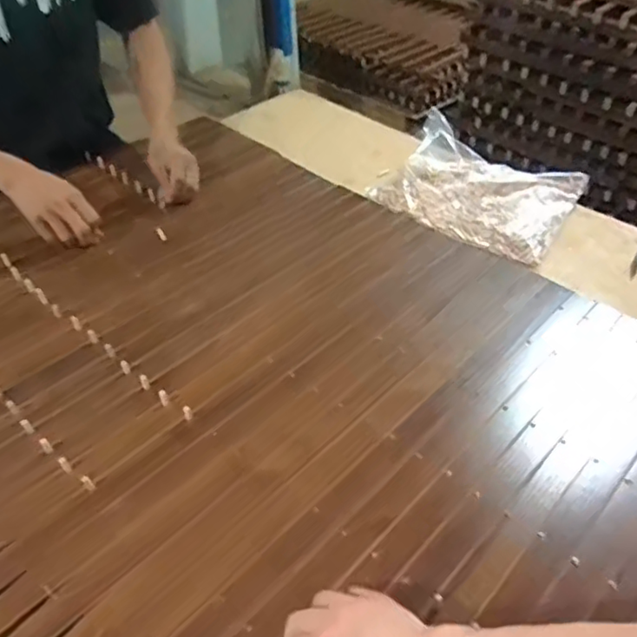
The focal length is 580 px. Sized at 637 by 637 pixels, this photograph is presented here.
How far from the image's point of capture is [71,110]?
108.7cm

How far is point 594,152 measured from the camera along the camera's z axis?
202.2 cm

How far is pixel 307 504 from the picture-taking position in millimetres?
600

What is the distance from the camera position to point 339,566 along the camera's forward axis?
548 millimetres

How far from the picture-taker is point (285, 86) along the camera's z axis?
8.199 ft

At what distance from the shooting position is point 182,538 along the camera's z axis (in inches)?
23.12

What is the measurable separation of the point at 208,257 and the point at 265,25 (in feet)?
5.77

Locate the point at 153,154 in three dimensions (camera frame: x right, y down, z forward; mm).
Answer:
(-277, -276, 1052)

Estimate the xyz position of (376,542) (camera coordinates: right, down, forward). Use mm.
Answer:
(58, 226, 559)

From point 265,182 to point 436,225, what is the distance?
1.046ft

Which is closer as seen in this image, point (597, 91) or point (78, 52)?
point (78, 52)

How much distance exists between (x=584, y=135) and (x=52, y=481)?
2.00m

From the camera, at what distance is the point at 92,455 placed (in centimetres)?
64.6

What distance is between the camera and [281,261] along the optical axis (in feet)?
3.08

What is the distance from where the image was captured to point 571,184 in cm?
102.7

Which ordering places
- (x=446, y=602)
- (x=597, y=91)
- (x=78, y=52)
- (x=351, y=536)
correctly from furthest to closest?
(x=597, y=91) > (x=78, y=52) > (x=351, y=536) > (x=446, y=602)

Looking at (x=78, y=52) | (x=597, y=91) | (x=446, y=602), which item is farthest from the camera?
(x=597, y=91)

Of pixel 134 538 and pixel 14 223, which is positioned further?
pixel 14 223

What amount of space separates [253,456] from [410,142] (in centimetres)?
81.8

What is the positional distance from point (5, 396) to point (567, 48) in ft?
6.61

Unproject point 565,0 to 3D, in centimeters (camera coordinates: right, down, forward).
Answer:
(82.2, -104.8, 195.4)

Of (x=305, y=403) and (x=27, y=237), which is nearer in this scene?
(x=305, y=403)

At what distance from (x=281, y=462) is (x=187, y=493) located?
105 millimetres
